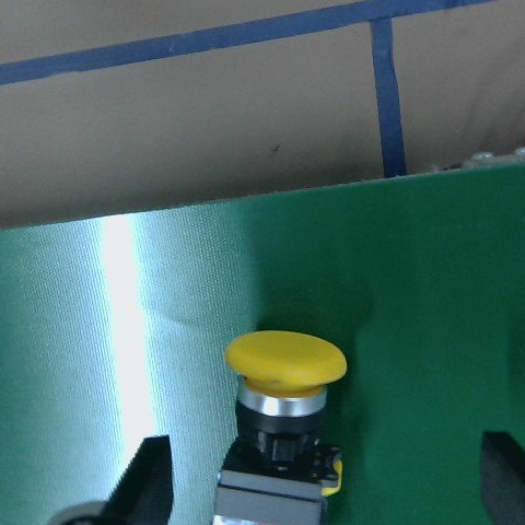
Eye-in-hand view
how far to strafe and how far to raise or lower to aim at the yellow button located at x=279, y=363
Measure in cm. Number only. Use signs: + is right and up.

-1.4, 2.5

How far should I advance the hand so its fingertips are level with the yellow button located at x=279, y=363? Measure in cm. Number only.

0.6

